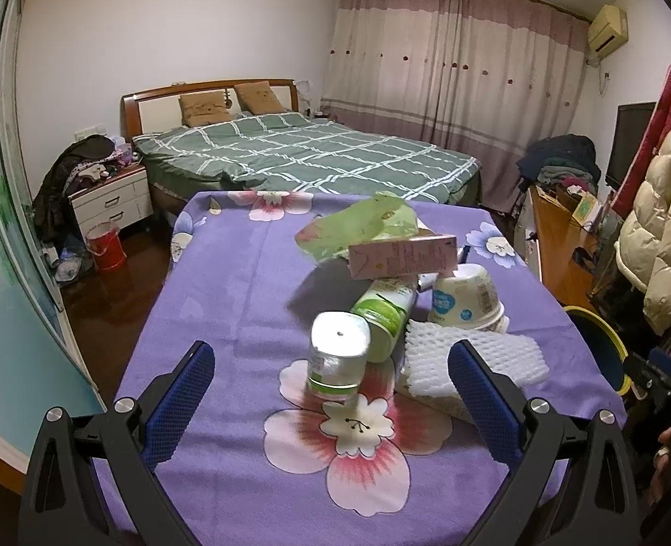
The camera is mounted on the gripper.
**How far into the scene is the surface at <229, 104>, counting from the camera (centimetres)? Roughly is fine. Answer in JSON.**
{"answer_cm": 212}

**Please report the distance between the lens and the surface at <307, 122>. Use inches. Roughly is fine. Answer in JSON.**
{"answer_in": 97}

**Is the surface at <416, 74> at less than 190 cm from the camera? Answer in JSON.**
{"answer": false}

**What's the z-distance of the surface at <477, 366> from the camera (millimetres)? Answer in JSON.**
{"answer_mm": 91}

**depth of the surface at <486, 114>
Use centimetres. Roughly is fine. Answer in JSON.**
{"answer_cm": 231}

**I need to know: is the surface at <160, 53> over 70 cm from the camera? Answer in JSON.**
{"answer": true}

